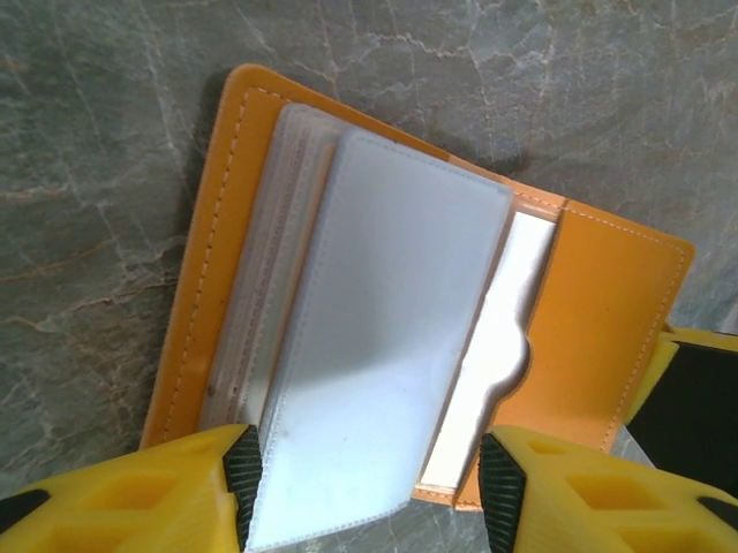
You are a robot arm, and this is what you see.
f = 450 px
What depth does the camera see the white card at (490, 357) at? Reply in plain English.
The depth is 13.3 centimeters.
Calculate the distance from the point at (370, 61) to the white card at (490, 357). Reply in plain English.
Somewhere around 8.6 centimeters.
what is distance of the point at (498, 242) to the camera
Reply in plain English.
Roughly 12.1 centimeters.
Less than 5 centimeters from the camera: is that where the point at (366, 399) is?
no
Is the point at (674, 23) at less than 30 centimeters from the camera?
yes
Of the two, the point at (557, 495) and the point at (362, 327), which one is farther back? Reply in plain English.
The point at (362, 327) is further away.
